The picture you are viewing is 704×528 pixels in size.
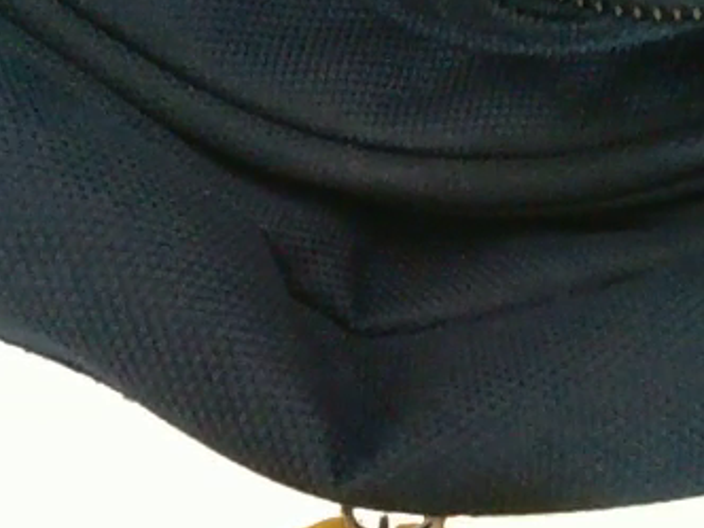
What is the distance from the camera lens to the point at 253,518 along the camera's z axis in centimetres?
15.5

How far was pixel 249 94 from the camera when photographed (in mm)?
100

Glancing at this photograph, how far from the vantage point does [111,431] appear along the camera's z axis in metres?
0.15

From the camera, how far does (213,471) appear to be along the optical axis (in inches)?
6.01

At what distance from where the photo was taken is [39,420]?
0.490 feet
